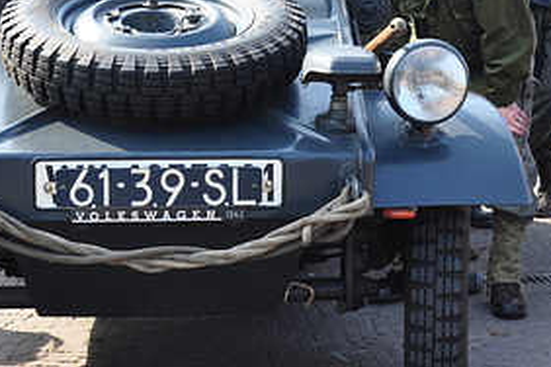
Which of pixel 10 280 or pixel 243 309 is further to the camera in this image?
pixel 10 280

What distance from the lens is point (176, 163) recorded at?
3.36 meters

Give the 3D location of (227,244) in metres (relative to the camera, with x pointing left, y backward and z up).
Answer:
(0.14, -3.47, -0.17)

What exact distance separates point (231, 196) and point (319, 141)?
329 mm

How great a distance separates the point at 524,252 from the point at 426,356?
300cm

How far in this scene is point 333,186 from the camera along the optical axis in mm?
3455

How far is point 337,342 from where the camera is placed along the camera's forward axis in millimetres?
4942

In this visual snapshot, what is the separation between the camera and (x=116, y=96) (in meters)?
3.41

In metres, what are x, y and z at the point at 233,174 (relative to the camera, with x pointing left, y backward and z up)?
(0.12, -3.38, 0.02)

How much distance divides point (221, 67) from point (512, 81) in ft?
6.29

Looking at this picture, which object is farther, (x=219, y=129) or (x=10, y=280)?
(x=10, y=280)

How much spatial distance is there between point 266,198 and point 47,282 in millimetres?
685

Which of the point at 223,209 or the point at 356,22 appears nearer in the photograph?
the point at 223,209

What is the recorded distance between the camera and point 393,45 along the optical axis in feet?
15.0

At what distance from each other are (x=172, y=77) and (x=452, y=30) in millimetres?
1988

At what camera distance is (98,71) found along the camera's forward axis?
11.2 ft

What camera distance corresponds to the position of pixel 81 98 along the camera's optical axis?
3463mm

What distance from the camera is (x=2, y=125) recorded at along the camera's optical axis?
11.6ft

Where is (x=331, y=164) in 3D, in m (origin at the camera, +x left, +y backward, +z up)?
(-0.15, -3.46, 0.05)

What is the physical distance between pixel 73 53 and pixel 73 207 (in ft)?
1.47

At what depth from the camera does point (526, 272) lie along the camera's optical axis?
20.3 ft
